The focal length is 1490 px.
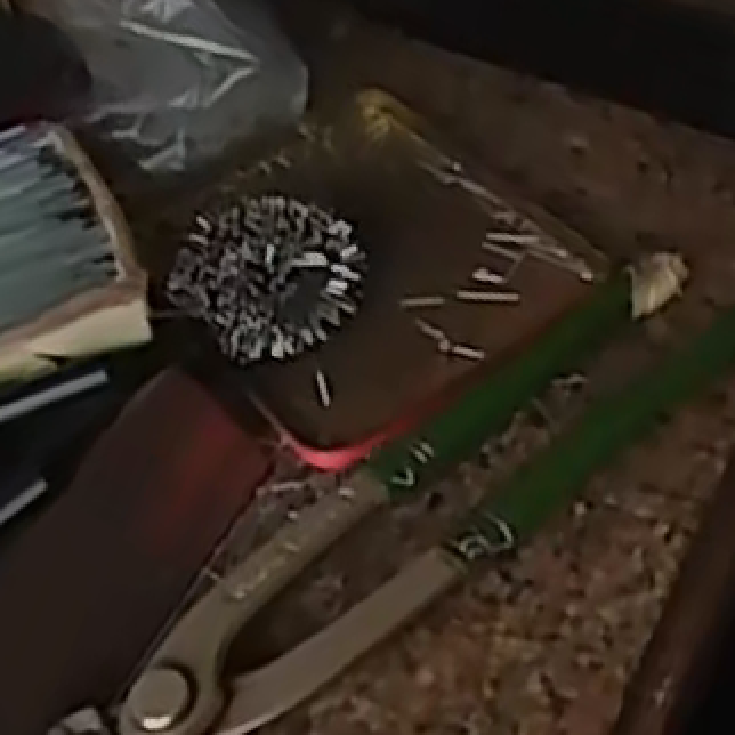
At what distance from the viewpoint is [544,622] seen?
0.34 m

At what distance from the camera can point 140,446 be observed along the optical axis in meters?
0.37

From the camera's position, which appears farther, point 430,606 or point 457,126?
point 457,126

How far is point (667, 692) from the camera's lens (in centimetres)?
35.1

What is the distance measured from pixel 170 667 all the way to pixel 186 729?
0.01 metres

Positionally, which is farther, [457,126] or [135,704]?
[457,126]

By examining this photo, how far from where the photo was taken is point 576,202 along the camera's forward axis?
0.44m

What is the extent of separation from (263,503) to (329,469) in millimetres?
18

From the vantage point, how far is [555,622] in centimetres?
34.1

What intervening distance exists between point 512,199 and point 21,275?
5.57 inches

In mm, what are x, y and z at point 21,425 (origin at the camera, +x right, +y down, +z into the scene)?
(-82, 13, 367)

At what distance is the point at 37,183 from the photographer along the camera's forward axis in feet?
1.35

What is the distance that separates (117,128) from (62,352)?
0.10 metres

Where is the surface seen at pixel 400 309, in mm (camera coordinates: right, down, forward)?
(9, -16, 411)

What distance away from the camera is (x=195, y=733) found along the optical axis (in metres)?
0.32

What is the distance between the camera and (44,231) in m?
0.40

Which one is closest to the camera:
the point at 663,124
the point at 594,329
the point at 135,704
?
the point at 135,704

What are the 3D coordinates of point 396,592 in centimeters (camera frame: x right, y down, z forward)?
(0.7, 5.0, 34.4)

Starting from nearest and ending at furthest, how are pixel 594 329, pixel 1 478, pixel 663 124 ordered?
pixel 1 478, pixel 594 329, pixel 663 124

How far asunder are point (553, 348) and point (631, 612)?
3.18 inches

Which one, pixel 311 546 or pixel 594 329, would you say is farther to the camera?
pixel 594 329

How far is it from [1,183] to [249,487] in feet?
0.37

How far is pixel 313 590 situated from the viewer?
0.35 meters
